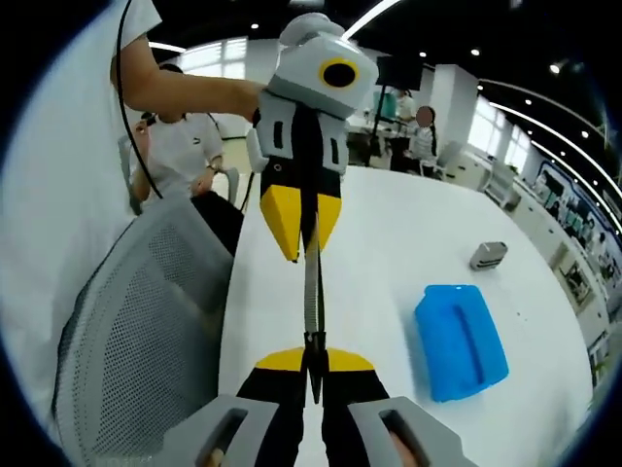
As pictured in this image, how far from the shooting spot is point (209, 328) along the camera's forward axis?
0.253m

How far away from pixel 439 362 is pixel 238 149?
3.520 m

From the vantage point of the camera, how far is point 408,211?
51.1 cm

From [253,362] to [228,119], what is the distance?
4.128 meters

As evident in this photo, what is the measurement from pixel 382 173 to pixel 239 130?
143.33 inches

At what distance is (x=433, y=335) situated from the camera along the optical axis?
22.0cm

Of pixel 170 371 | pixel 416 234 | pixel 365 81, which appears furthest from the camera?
pixel 416 234

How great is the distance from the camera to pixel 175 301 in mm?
222

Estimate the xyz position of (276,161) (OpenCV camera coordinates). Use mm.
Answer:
(-24, -55, 120)

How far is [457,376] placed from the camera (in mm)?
197

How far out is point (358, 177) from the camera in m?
0.640

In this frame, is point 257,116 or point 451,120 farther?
point 451,120

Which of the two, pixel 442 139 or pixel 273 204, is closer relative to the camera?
pixel 273 204

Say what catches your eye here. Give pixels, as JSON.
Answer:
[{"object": "mesh chair", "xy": [147, 322]}]

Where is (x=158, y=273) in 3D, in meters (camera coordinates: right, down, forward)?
(-0.202, 0.033, 0.210)

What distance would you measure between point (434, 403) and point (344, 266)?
263 mm

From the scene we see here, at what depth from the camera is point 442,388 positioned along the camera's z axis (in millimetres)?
168

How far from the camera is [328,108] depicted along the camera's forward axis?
0.461 ft
